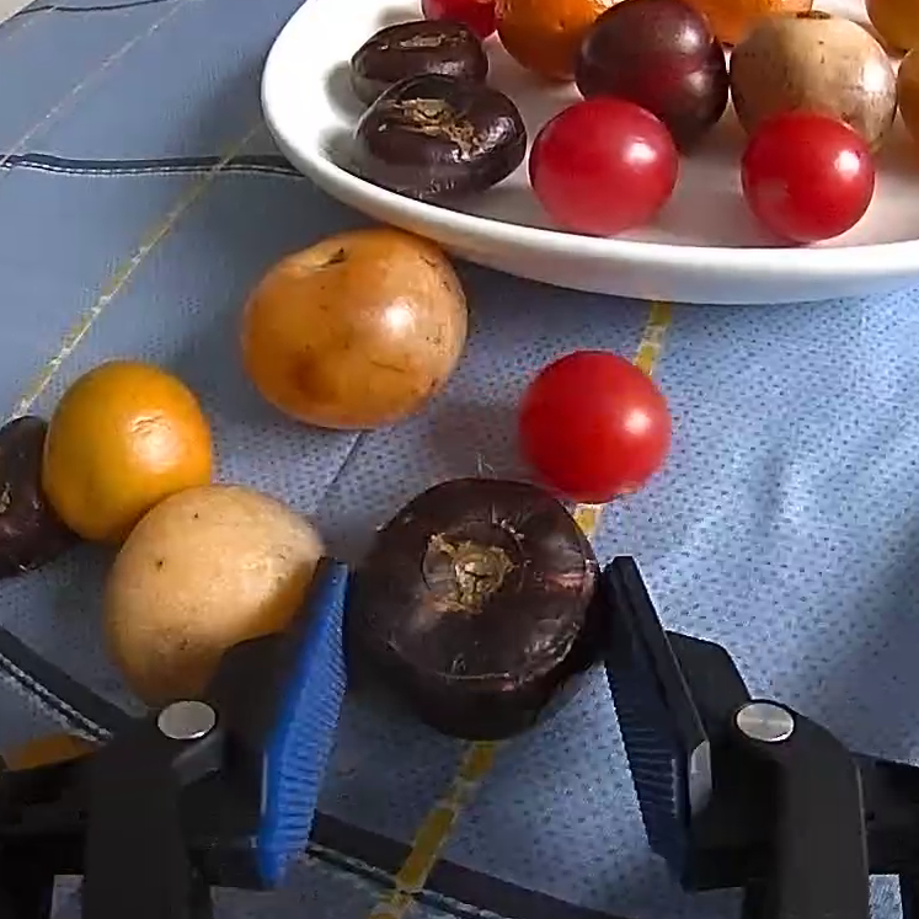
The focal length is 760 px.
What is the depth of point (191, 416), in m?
0.144
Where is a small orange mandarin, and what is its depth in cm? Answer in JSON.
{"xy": [124, 448], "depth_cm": 13.4}
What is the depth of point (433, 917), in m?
0.097
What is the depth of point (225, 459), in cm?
16.4
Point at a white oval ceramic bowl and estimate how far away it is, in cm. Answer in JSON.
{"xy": [722, 274], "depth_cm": 12.3}
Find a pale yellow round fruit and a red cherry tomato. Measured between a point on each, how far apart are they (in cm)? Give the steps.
Pale yellow round fruit: at (206, 581), depth ≈ 11.3 cm
Red cherry tomato: at (593, 425), depth ≈ 12.6 cm
Gap in the image plane ≈ 6.8 cm
Depth gap = 12.6 − 11.3 = 1.3 cm
Straight-line distance = √(gap in the image plane² + depth gap²) = √(6.8² + 1.3²) = 6.9 cm
